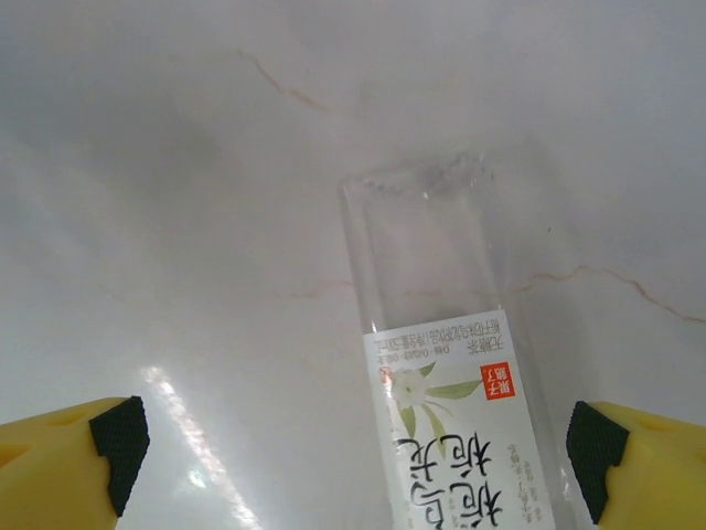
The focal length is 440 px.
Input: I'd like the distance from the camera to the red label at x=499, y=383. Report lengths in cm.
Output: 16.2
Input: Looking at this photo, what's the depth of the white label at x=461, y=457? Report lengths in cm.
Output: 16.1
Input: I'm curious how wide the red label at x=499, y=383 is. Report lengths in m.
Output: 0.011
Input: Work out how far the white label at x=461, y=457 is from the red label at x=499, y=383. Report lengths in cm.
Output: 3.1
